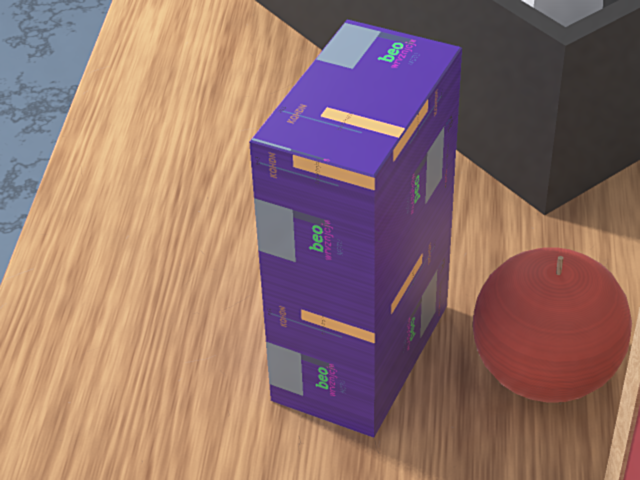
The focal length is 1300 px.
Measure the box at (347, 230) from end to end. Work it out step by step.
True size ≈ 19.8 cm
Endpoints: (336, 423), (359, 23)
Size in the image = sqrt((359 - 336)^2 + (423 - 23)^2) = 401 px
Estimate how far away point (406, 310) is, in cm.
63.3
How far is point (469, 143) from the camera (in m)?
0.792
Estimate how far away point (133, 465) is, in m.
0.638
